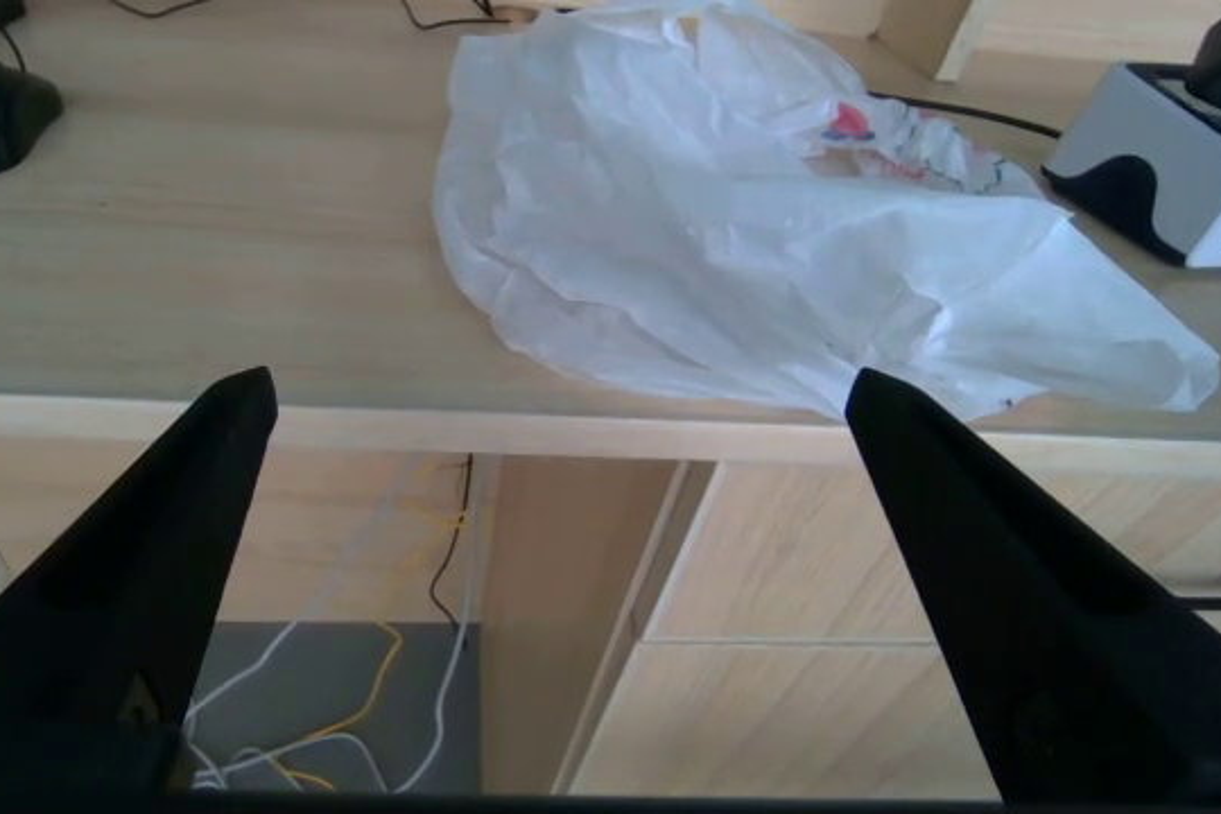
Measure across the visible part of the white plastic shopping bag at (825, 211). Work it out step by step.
Physical span ≈ 25.1 cm
Opposite edges: (438, 167), (1090, 242)
Apparent span = √((1090 - 438)² + (242 - 167)²) = 656 px
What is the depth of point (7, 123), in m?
0.353
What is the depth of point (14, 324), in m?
0.283
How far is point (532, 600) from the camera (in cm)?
70.5
